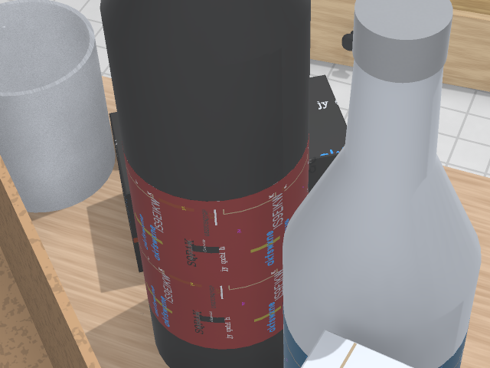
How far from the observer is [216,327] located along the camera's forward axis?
54.3 cm

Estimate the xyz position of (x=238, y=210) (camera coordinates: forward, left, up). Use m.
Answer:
(0.479, 0.003, -0.012)

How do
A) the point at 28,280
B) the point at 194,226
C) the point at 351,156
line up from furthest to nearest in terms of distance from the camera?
the point at 28,280 → the point at 194,226 → the point at 351,156

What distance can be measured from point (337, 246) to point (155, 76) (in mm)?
104

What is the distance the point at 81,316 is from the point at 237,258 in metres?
0.157

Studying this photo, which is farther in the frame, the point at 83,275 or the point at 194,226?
the point at 83,275

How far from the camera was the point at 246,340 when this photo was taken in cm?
55.3

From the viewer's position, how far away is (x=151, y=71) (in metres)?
0.424

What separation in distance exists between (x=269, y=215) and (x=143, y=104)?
8.6cm

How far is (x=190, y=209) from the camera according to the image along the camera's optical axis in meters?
0.479

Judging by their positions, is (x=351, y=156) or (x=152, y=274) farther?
(x=152, y=274)

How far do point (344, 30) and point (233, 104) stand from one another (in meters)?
1.214

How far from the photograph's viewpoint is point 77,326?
411 mm

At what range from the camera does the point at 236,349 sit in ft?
1.830

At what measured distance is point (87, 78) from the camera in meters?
0.633

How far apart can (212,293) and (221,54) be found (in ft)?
0.490

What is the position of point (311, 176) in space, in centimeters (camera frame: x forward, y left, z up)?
(61.6, -3.8, 0.4)

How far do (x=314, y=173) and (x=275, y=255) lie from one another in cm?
11.1

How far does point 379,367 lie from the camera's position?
1.221 ft

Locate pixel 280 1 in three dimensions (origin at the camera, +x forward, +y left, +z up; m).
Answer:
(0.422, -0.014, 0.072)

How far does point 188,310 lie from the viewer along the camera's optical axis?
53.8 centimetres

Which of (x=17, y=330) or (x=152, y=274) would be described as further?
(x=17, y=330)

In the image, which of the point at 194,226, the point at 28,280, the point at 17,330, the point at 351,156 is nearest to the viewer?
the point at 351,156
